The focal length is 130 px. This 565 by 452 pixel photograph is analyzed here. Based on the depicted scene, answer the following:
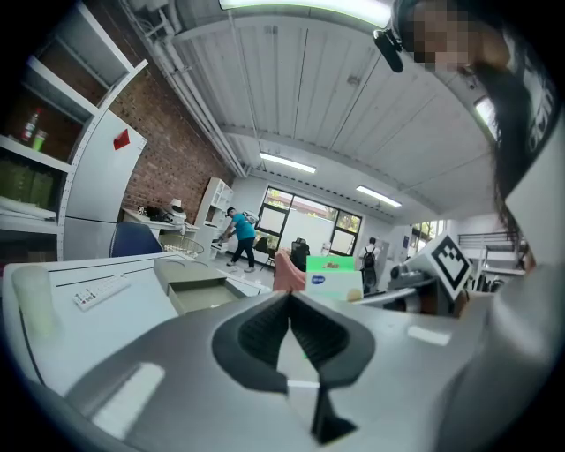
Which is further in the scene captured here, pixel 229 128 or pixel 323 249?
pixel 323 249

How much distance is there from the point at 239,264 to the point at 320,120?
12.043 ft

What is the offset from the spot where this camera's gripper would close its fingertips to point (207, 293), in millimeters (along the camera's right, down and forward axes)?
(-296, 193, 302)

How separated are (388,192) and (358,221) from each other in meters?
1.664

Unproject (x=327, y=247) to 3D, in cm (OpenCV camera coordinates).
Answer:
(143.0, 74.5, 440.4)

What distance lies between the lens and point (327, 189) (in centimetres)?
434.1

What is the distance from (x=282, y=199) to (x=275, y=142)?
7.583ft

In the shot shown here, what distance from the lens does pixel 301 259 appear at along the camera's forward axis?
11.996 ft

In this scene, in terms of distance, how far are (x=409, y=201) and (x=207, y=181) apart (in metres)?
5.566

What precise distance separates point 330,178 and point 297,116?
6.883ft

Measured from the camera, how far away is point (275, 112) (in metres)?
1.850

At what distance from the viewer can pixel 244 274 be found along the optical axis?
2.883m

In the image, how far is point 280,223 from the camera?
178.53 inches

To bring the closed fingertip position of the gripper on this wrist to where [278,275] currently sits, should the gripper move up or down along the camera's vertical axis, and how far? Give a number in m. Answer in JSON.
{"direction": "down", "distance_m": 0.622}

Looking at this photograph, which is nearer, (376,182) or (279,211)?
(376,182)

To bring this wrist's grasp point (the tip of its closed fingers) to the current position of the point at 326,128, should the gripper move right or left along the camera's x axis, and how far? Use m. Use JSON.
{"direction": "right", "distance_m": 0.676}

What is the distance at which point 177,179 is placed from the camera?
2.014 meters

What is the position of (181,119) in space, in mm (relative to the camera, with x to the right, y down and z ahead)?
(-1774, -1806, 1531)

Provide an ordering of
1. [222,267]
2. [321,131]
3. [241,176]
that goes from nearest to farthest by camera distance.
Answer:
[321,131] < [222,267] < [241,176]

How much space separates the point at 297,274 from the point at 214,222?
3020mm

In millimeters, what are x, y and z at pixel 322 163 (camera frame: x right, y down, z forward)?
(887, -1517, 3000)

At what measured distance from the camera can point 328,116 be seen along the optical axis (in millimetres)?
1658

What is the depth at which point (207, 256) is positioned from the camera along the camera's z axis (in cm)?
277.4

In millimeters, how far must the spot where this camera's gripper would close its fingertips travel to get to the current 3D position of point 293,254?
3816

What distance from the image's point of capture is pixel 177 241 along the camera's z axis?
183.2 centimetres

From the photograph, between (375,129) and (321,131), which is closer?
(375,129)

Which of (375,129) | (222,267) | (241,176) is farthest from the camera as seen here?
(241,176)
